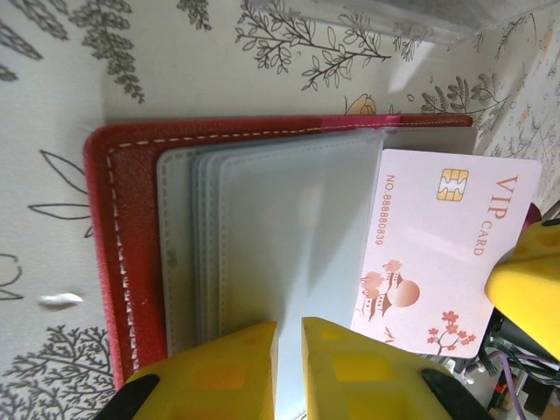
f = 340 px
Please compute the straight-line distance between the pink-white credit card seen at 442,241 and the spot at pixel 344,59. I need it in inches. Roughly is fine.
3 in

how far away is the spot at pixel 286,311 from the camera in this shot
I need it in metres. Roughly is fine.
0.09 m

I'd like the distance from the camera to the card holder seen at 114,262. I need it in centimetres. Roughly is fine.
6 cm

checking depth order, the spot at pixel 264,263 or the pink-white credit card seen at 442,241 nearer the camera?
the spot at pixel 264,263

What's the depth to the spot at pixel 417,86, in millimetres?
127 mm

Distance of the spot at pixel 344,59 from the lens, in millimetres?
95 mm

